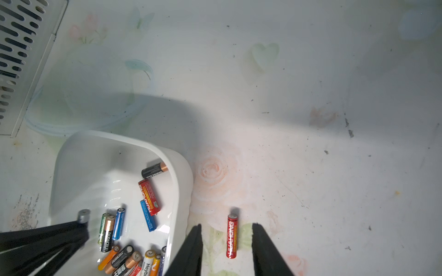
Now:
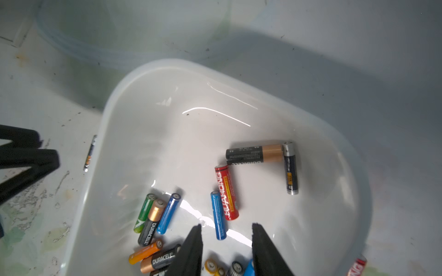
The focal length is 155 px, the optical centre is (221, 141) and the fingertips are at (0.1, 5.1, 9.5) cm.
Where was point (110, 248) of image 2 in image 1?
[82, 258]
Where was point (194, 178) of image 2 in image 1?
[130, 194]
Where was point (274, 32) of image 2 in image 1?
[158, 93]
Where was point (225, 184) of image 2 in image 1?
[144, 191]
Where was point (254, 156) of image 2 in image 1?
[156, 169]
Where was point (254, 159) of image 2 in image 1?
[156, 171]
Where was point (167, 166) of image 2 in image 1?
[113, 190]
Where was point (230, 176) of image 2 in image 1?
[148, 186]
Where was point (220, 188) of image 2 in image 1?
[143, 195]
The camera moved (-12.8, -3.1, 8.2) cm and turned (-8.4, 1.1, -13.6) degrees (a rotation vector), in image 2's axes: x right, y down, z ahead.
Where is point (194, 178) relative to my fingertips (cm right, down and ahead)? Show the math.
In image 1: (130, 194)
Lens distortion: small
Without the rotation = (130, 194) rotated by (8.4, -1.1, 13.6) degrees = (121, 148)
Disparity in x = 121 − 194 = -73 px
Pixels from centre = 121 − 221 = -100 px
Depth = (focal length × move right − pixels from centre × move ahead) ÷ disparity = (155 × (-12.8) − (-100) × 8.2) ÷ (-73) = (-1984 − (-820)) ÷ (-73) = -1164 ÷ (-73) = 15.9 cm
Right of the camera ≈ -2.7 cm
Down from the camera ≈ 3.5 cm
From the fingertips = (right, down, depth) − fingertips = (-2.7, 3.5, 15.9) − (0.1, 5.1, 9.5) = (-2.8, -1.6, 6.4) cm
Would closing now pinch that exact spot? no
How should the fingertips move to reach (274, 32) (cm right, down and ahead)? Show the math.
In image 1: (158, 93)
Lens distortion: small
Without the rotation = (158, 93) rotated by (8.4, -1.1, 13.6) degrees = (167, 51)
Disparity in x = 167 − 274 = -107 px
Pixels from centre = 167 − 221 = -54 px
Depth = (focal length × move right − pixels from centre × move ahead) ÷ disparity = (155 × (-12.8) − (-54) × 8.2) ÷ (-107) = (-1984 − (-442.8)) ÷ (-107) = -1541.2 ÷ (-107) = 14.4 cm
Right of the camera ≈ 4.9 cm
Down from the camera ≈ -9.4 cm
From the fingertips = (right, down, depth) − fingertips = (4.9, -9.4, 14.4) − (0.1, 5.1, 9.5) = (4.8, -14.5, 4.9) cm
Would closing now pinch that exact spot? no
